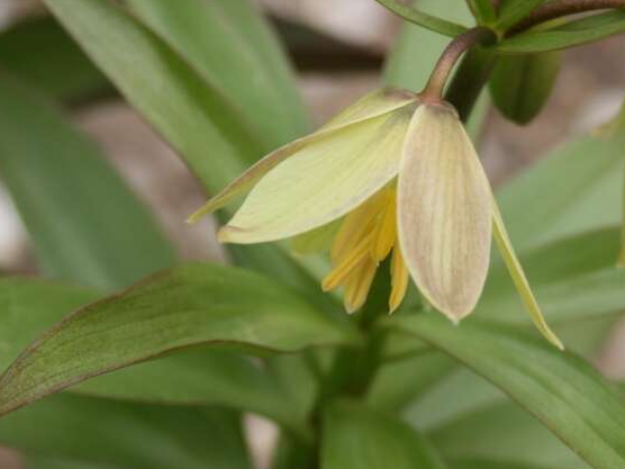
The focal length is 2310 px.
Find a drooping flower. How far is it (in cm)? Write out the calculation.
Position in the image: (383, 205)
Endpoints: (254, 165), (512, 247)
Apparent size = √((512 − 254)² + (247 − 165)²) = 271 px
True size ≈ 4.0 cm
Distance from the camera = focal length × true size ÷ apparent size = 2310 × 4.0 ÷ 271 = 34.1 cm
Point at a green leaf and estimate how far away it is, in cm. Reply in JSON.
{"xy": [42, 425], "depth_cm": 42.3}
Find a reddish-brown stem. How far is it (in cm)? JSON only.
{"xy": [592, 6], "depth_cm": 35.5}
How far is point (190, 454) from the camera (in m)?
0.449
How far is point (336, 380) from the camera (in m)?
0.428
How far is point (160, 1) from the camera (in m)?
0.436
